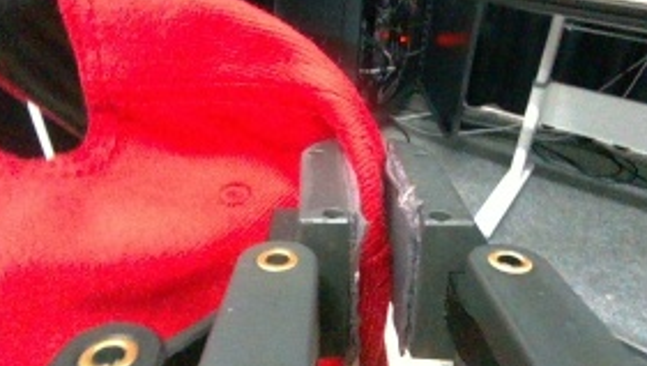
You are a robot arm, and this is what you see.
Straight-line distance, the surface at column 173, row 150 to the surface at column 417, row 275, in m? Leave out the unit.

0.083

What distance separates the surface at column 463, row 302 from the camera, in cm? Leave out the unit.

7.3

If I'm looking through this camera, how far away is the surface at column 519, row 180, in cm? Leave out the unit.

174.9

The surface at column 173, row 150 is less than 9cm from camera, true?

No.

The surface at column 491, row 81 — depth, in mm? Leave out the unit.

2119

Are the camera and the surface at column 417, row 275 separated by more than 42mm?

Yes.

